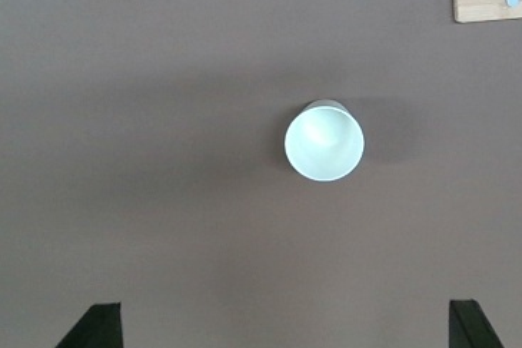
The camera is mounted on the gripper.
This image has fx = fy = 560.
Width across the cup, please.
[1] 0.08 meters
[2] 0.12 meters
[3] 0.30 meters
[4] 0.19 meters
1
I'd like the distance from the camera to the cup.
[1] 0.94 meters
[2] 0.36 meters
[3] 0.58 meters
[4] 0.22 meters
3
